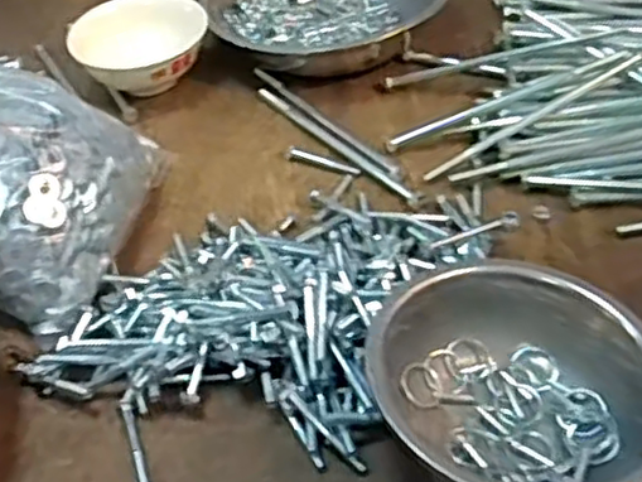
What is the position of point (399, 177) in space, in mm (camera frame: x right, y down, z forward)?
(68, -57, 750)

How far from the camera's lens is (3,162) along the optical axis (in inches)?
23.39

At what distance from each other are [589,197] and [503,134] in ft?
0.298

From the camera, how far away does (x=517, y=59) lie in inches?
32.96

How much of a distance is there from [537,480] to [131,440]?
0.256 metres

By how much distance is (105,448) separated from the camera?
0.557 meters

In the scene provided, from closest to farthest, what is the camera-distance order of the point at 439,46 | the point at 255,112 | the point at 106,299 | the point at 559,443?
the point at 559,443 < the point at 106,299 < the point at 255,112 < the point at 439,46

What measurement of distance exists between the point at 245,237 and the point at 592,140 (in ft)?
1.072

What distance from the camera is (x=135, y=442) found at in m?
0.554

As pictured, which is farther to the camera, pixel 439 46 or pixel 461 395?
pixel 439 46

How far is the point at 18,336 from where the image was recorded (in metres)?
0.616

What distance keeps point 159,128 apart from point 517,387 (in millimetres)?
438

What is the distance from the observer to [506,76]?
81.2 centimetres

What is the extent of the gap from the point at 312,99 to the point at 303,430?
399 mm

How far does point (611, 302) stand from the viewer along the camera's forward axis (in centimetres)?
55.4

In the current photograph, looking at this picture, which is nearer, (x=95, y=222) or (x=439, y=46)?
(x=95, y=222)

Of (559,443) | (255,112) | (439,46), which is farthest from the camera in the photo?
(439,46)

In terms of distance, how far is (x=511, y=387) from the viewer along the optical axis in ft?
1.901

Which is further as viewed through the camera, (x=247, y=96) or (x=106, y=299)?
(x=247, y=96)

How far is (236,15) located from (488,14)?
11.34 inches

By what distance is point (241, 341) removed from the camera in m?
0.569

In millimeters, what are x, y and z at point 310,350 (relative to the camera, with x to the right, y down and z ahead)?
(-7, 73, 568)

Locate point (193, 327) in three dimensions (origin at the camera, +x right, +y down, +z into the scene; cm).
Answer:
(-8.8, 5.9, 57.8)
